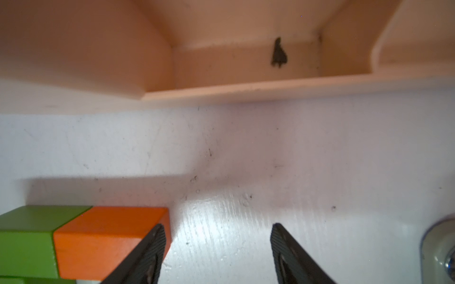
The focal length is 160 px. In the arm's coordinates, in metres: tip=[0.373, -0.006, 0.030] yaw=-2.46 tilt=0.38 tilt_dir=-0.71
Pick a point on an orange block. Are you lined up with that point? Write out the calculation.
Orange block: pixel (95, 241)
Going straight down, the gripper lands at: (223, 214)
Gap right in the image: about -0.075 m
Gap up in the image: about -0.006 m
Image right, in the arm's axes = (cos(yaw), sin(yaw)) = (cos(-2.46), sin(-2.46)) = (-0.777, -0.630)
Image up, in the arm's axes = (-sin(yaw), cos(yaw)) = (0.630, -0.777)
Move = gap right * image right + gap up * image up = -0.075 * (-0.777, -0.630) + (-0.006) * (0.630, -0.777) = (0.054, 0.052) m
Goal = tip + move = (0.373, -0.006) + (0.054, 0.052) = (0.427, 0.046) m
Distance to move = sqrt(0.054^2 + 0.052^2) = 0.075 m
Lined up (within 0.02 m)? 0.075 >= 0.02, so no
